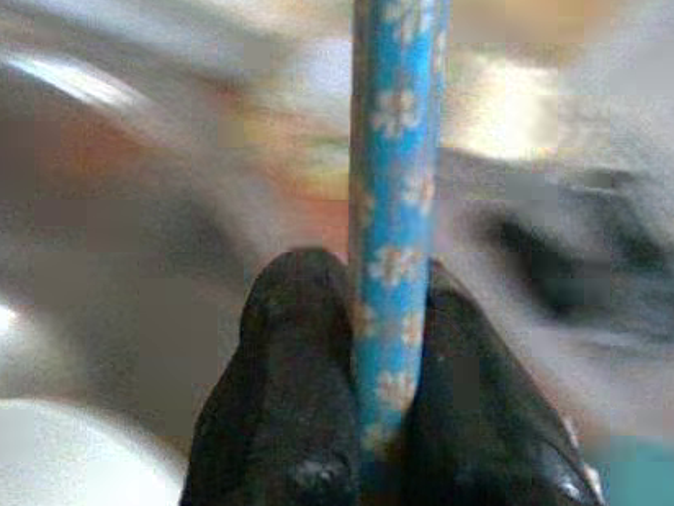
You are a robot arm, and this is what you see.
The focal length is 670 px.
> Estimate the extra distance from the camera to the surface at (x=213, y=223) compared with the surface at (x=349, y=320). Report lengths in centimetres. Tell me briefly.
22.3 cm farther.
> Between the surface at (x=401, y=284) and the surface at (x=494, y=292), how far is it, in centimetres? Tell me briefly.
My estimate is 33.1 cm.
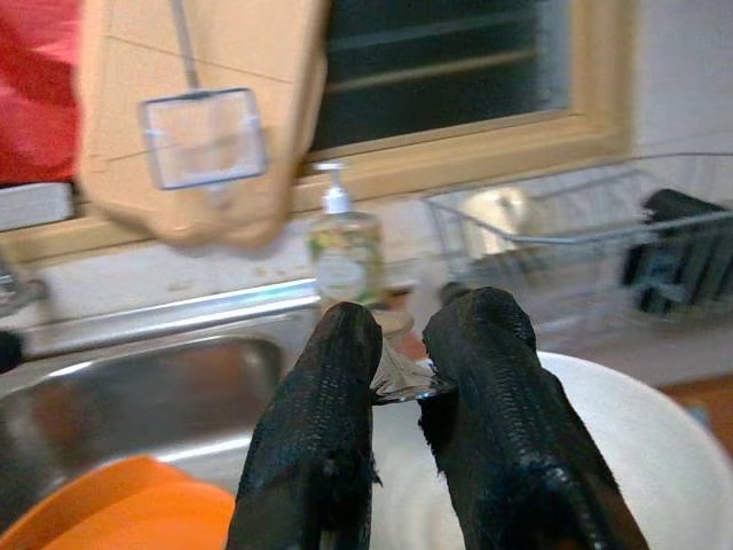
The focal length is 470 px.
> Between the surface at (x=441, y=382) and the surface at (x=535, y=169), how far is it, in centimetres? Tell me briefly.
My estimate is 58.3 cm.
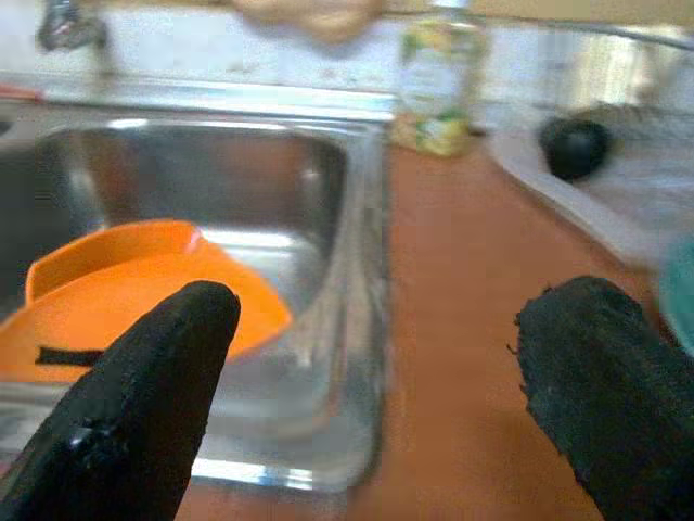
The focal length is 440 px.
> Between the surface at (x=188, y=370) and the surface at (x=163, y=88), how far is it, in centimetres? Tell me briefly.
My estimate is 56.5 cm.
